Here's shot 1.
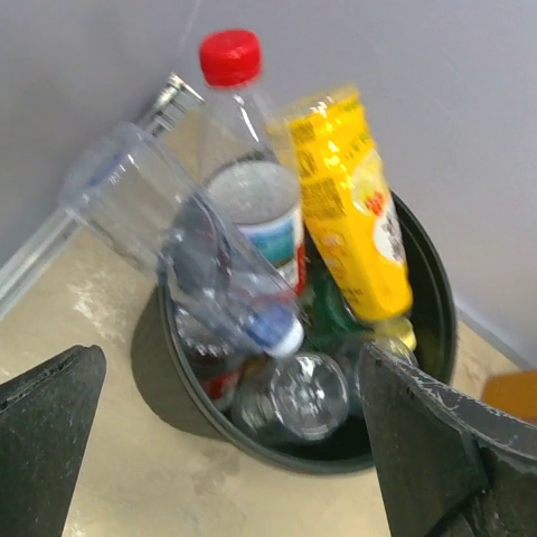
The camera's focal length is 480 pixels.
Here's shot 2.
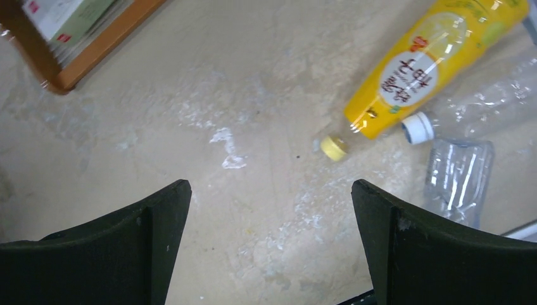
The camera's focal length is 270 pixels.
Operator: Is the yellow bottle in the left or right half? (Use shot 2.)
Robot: right
